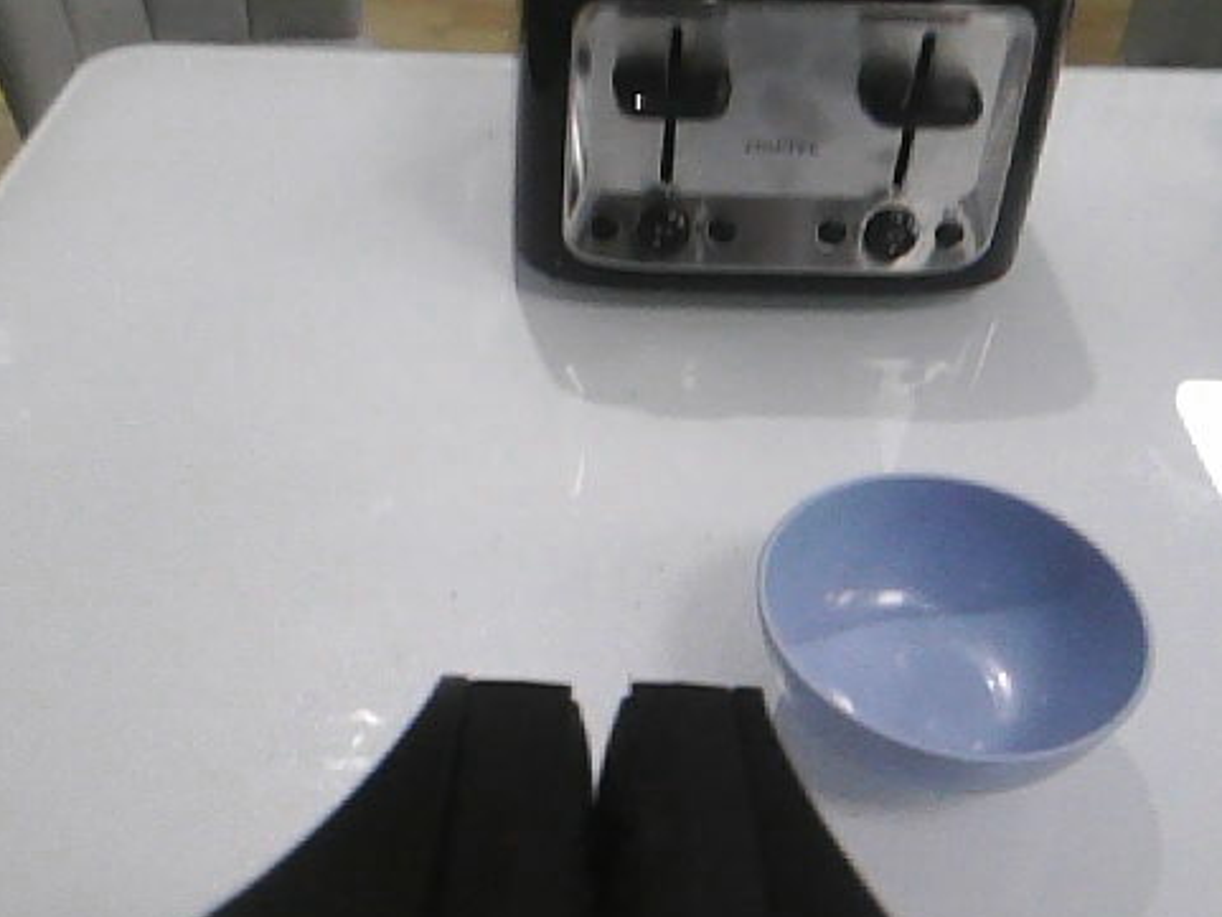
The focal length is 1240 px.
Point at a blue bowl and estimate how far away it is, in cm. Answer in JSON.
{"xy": [941, 615], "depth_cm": 49.4}
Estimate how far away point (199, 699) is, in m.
0.468
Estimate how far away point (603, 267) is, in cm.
64.4
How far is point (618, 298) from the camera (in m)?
0.667
